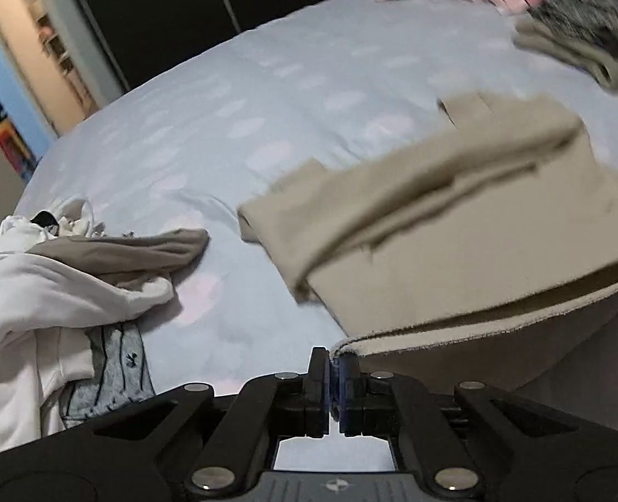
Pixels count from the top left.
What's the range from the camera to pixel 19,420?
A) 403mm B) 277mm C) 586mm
B
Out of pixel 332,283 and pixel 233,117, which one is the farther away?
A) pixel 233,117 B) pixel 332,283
A
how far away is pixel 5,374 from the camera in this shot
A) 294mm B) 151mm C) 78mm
A
